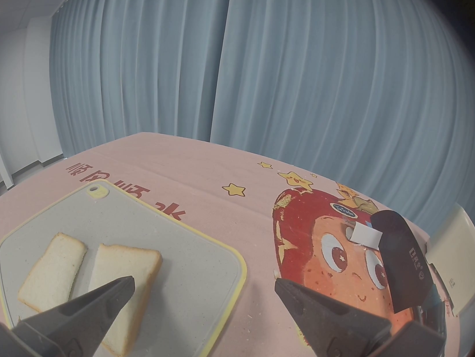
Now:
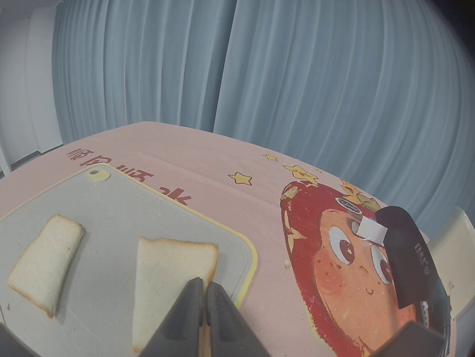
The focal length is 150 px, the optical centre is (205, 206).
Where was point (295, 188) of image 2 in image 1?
[289, 196]
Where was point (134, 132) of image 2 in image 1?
[132, 145]
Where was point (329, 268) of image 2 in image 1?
[319, 277]
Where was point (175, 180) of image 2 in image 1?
[170, 195]
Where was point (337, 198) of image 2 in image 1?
[331, 204]
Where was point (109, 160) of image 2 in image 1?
[107, 175]
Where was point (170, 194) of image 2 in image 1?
[165, 209]
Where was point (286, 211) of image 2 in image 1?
[278, 221]
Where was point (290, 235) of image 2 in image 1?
[281, 245]
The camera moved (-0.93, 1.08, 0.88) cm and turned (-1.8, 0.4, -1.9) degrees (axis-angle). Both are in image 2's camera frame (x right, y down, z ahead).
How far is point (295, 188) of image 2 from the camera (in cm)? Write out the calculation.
Same point in image 1: (289, 196)
Lens distortion: too large to triangulate
Depth ≈ 23.0 cm
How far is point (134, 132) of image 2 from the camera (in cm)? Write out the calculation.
Same point in image 1: (132, 145)
Lens distortion: too large to triangulate
Depth ≈ 36.2 cm
